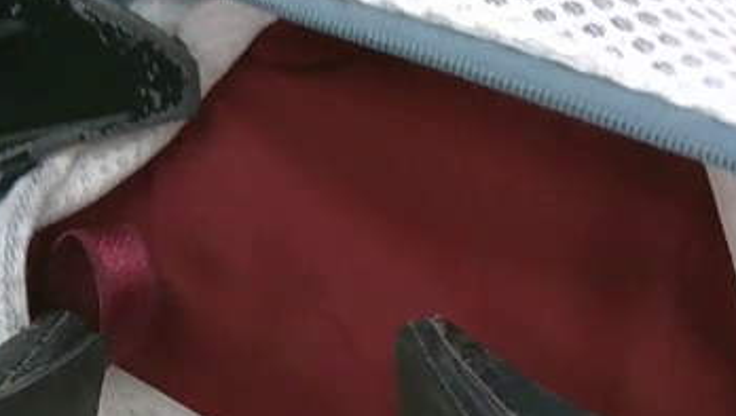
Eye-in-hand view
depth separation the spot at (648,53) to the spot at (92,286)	3 cm
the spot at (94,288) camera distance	16 cm
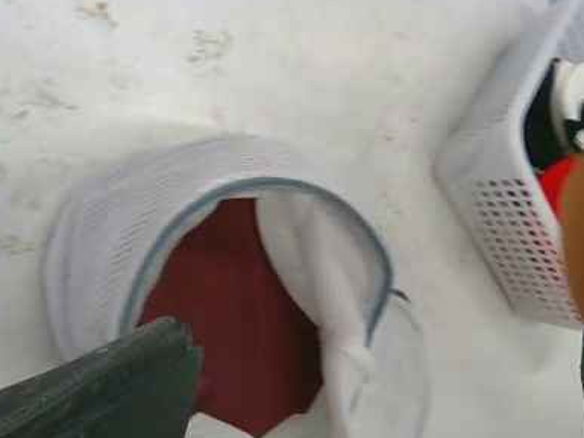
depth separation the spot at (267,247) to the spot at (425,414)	12 cm
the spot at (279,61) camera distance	46 cm
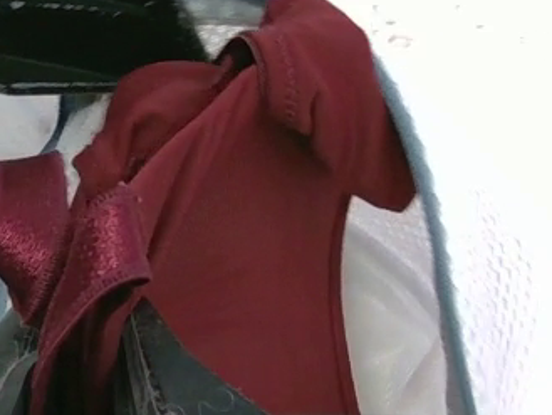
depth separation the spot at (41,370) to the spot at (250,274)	8 cm
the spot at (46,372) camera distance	10 cm
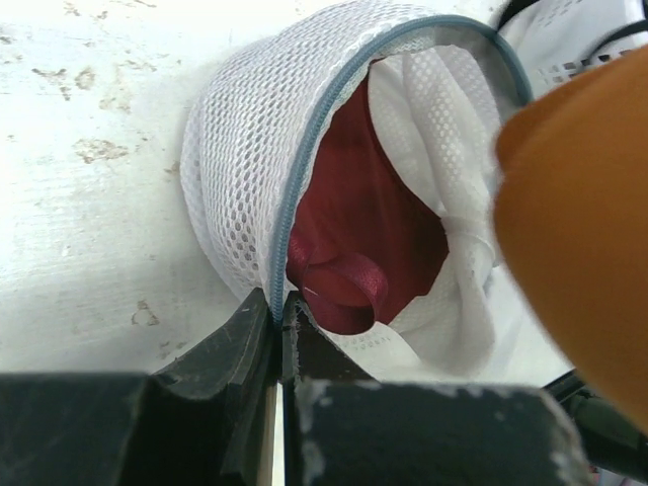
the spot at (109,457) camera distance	3 cm
